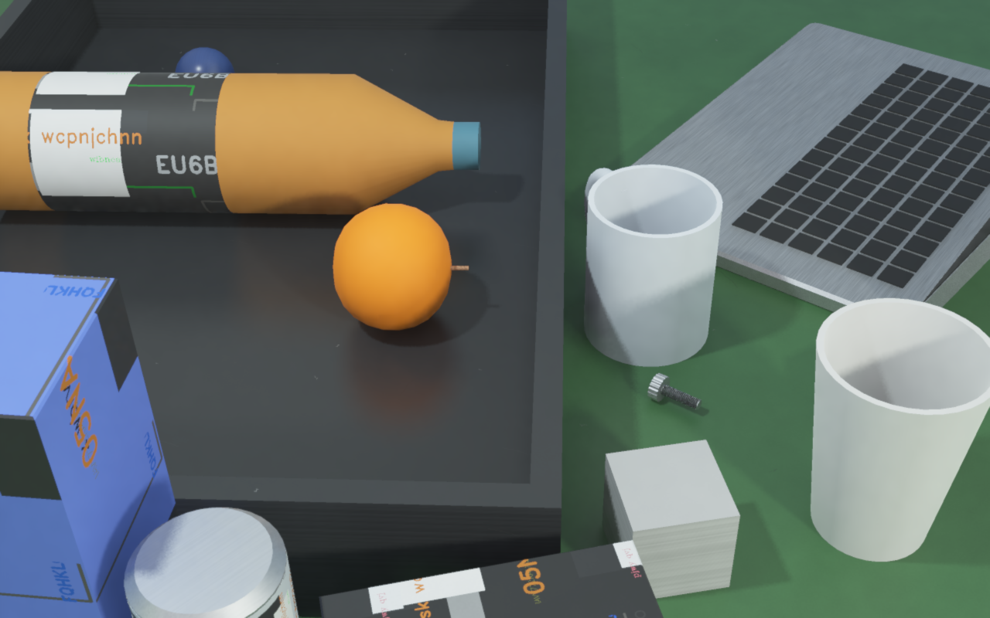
The range from the camera to the point at (458, 507) is 0.507 m.
From the camera's viewpoint, the closer of the bolt @ (663, 389) and the laptop @ (847, 170) is the bolt.
Of the mug @ (650, 272) and the cup @ (884, 445), the lower depth value goes to the cup.
Depth-wise, of the point at (178, 313) and the point at (534, 102), the nearer is the point at (178, 313).
Looking through the camera, the point at (755, 319) is about 0.716 m away.
